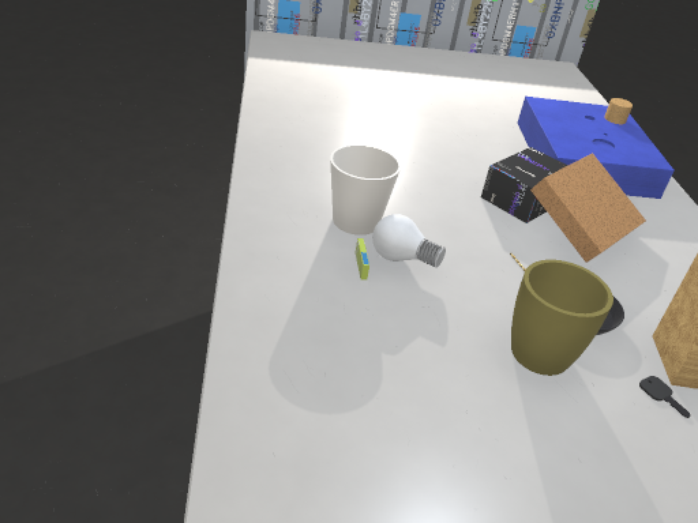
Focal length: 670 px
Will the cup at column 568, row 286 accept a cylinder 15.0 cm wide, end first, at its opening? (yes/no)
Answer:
no
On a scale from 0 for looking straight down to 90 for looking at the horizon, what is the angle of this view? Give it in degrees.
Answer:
about 53°
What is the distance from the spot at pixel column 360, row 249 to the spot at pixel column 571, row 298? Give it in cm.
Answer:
about 23.3 cm
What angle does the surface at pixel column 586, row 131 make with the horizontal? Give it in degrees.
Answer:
about 0°
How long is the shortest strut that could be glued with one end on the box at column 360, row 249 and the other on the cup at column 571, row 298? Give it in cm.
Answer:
about 16.3 cm
